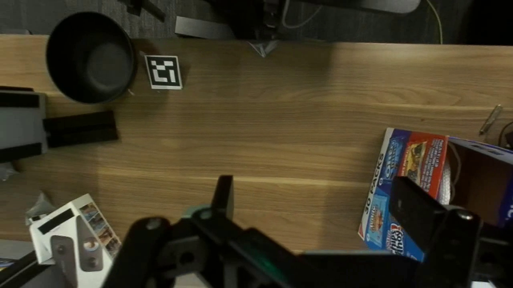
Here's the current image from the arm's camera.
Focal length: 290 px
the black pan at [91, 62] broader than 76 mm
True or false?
True
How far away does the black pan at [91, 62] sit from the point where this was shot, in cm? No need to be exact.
62
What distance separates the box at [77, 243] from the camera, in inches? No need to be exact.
25
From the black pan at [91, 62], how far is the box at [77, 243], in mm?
388
